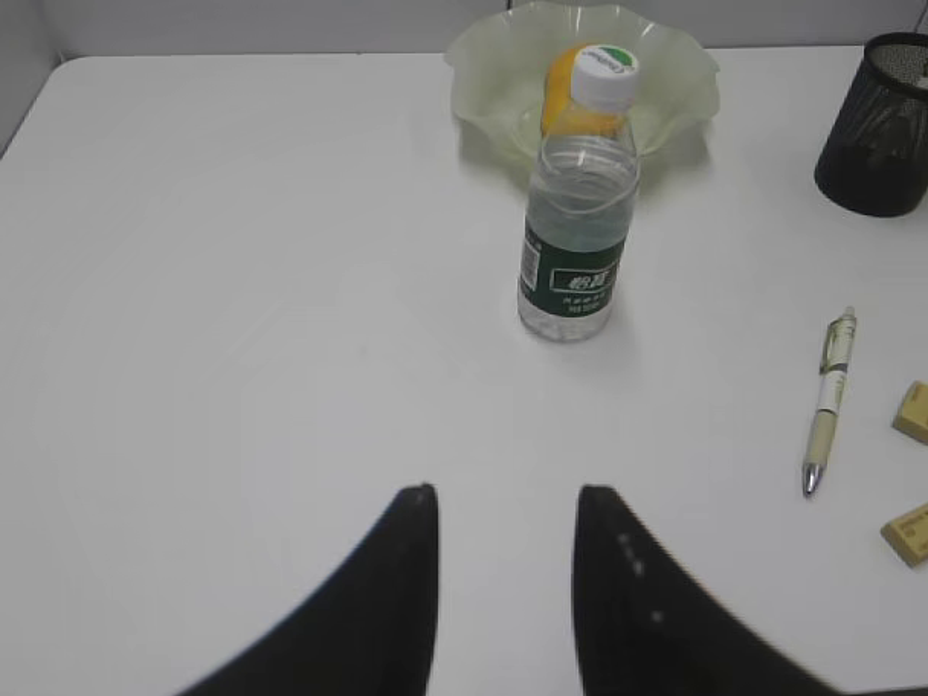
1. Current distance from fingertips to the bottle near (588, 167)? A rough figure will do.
Approx. 28 cm
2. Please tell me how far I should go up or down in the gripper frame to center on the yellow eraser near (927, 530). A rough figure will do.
14 cm down
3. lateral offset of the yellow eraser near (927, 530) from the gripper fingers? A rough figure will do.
21 cm right
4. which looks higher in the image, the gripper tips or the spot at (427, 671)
The gripper tips
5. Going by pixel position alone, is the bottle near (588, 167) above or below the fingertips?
Above
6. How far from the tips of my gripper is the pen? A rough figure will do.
Approx. 38 cm
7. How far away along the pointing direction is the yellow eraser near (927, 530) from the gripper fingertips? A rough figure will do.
Approx. 21 cm
